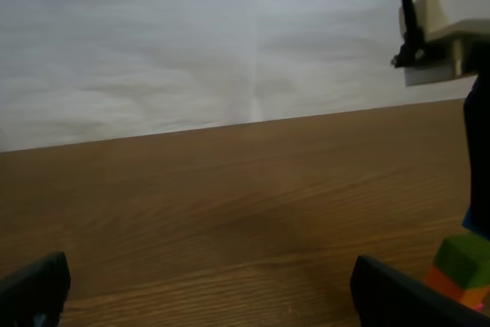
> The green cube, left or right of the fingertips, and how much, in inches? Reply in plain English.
The left/right gap between the gripper fingers and the green cube measures 7.1 in to the right.
